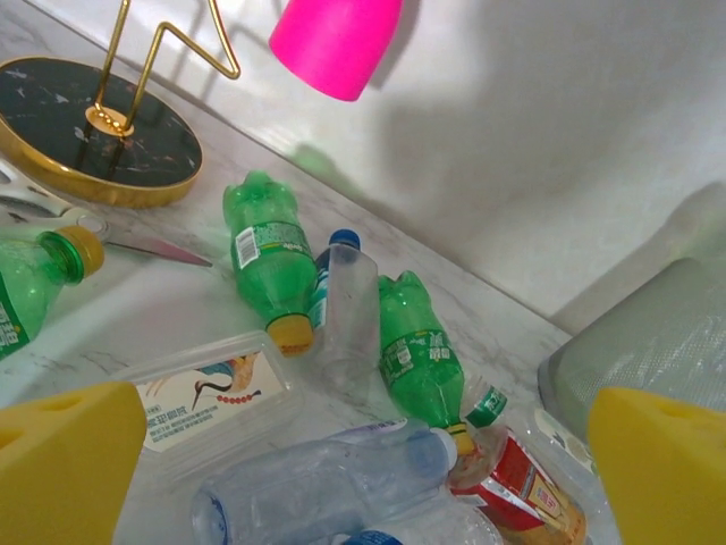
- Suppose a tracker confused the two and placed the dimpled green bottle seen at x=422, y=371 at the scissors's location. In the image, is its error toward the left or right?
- Left
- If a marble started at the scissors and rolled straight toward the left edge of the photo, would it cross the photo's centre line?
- No
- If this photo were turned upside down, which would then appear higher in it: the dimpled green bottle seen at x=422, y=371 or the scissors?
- The dimpled green bottle
